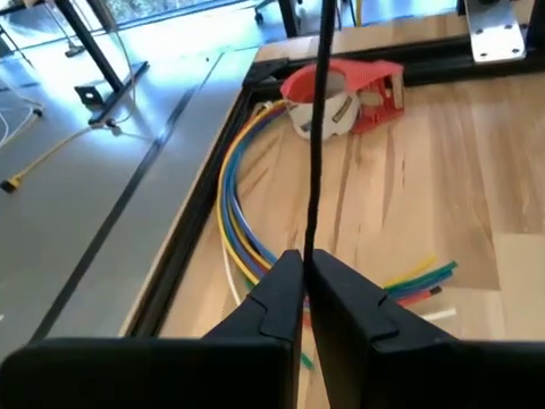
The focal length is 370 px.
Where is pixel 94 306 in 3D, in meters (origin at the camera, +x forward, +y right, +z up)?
(1.446, -0.715, -0.409)

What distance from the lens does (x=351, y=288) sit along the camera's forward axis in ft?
0.26

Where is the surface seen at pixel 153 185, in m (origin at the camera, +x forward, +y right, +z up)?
(1.875, -0.612, 0.096)

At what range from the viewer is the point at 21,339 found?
142.5cm

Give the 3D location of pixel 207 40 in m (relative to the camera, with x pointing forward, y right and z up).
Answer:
(2.954, -0.529, 1.325)

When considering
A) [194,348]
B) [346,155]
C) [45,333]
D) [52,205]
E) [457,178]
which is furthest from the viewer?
[52,205]

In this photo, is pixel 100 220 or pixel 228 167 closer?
pixel 228 167

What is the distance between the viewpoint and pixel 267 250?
34.5 cm

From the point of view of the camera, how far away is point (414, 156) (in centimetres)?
38.6

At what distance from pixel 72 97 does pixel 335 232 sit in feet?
10.55

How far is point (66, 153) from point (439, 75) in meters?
2.45

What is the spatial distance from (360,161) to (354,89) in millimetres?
78

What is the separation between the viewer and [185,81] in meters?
2.59

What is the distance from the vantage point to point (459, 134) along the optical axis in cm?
39.0

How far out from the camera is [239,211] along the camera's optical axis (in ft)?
1.26

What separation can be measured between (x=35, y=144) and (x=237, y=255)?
2791mm

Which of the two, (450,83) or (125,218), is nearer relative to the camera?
(450,83)

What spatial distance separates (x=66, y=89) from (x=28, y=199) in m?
1.40

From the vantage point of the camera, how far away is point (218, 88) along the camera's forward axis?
2.40 m

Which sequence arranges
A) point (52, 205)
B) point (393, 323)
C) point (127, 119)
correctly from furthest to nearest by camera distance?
point (127, 119) → point (52, 205) → point (393, 323)

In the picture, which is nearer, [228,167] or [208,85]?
[228,167]

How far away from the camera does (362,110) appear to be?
435mm

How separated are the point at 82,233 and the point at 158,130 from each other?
799 mm
